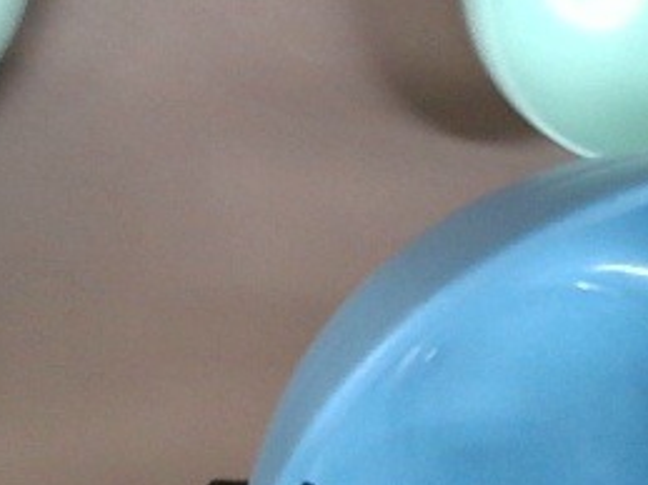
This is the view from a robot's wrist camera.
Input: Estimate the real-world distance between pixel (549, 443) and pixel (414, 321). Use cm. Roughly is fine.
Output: approx. 9 cm
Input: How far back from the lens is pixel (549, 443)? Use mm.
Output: approx. 195 mm
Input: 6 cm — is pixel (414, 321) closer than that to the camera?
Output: no
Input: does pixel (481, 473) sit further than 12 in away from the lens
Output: no
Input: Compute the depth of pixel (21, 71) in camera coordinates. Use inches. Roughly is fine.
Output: approx. 14 in
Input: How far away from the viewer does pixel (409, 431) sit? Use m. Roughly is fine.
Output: approx. 0.19 m
